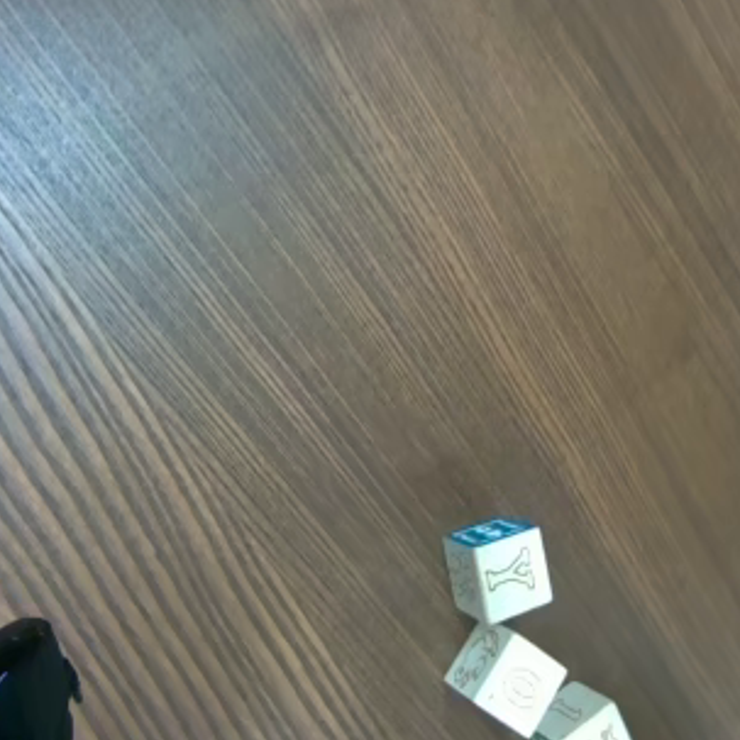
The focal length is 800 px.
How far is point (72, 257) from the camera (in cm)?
26.5
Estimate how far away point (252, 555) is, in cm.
28.9
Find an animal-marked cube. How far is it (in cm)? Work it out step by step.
Position in the image: (496, 565)
Edge pixels: (450, 581), (546, 560)
Apparent span = √((546 − 450)² + (581 − 560)²) = 98 px
Real span ≈ 3.8 cm
Distance = focal length × real span ÷ apparent span = 800 × 3.8 ÷ 98 = 31.0 cm
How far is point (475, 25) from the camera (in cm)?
33.6
